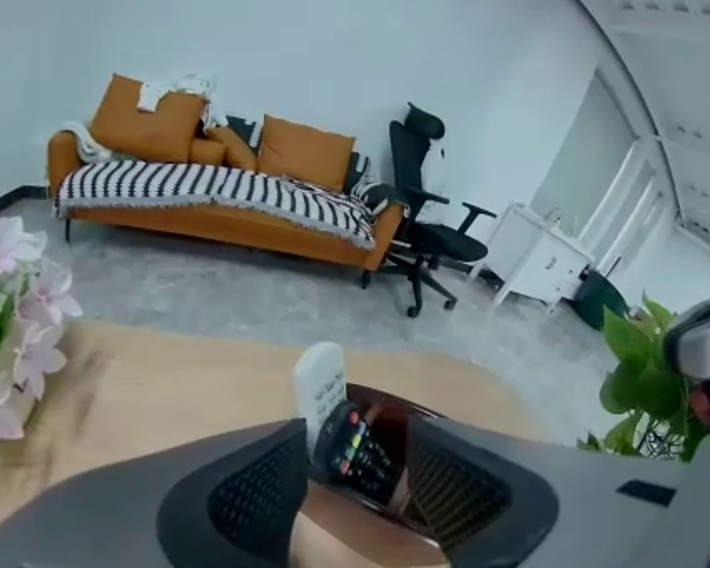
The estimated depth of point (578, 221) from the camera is 7.6 feet.
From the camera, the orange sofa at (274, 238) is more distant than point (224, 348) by 2.6 feet.
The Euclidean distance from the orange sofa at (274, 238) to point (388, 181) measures 3.2 feet.
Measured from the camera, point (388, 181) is 5.5 feet away.
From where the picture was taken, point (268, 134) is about 4.1 feet away.
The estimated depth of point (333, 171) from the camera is 4.6 feet.
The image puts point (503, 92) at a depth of 4.7 feet.
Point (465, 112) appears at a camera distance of 4.9 feet.
